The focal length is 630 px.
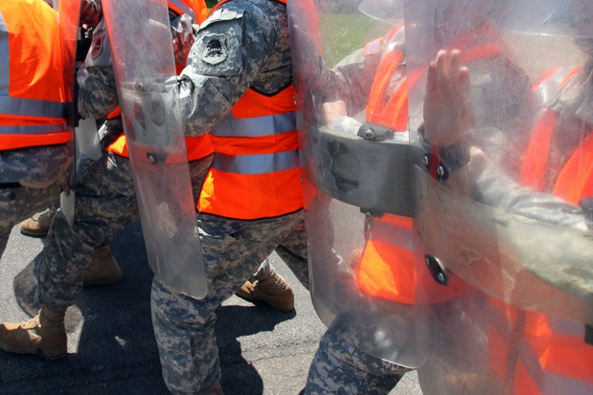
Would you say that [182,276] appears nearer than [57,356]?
Yes

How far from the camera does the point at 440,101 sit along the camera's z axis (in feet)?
4.15

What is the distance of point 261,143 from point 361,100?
0.51 m

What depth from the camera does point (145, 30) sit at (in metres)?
1.86

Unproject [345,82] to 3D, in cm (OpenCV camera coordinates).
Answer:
(13, -30, 165)

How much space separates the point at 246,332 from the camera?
307 cm

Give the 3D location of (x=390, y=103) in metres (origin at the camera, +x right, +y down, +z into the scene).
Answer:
(0.24, -0.24, 1.58)

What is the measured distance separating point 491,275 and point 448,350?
0.30 m

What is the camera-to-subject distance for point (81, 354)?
2835mm

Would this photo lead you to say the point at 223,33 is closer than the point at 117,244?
Yes

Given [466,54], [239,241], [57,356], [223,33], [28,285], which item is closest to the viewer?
[466,54]

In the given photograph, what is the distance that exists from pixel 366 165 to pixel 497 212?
0.45 m

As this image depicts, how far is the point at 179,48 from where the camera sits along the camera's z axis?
7.48 feet

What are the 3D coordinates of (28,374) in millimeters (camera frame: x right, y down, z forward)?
(-1107, 730, 2678)

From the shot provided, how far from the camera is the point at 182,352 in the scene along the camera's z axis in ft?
7.18

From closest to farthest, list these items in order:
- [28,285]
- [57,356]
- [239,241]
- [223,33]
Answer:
[223,33] → [239,241] → [57,356] → [28,285]

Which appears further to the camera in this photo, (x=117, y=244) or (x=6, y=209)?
(x=117, y=244)

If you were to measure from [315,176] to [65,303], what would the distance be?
1491mm

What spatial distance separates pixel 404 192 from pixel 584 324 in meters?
0.54

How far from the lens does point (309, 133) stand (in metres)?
1.81

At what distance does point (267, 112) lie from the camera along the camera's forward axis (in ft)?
6.68

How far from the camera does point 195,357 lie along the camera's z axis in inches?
87.0

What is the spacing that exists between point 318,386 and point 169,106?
93 cm
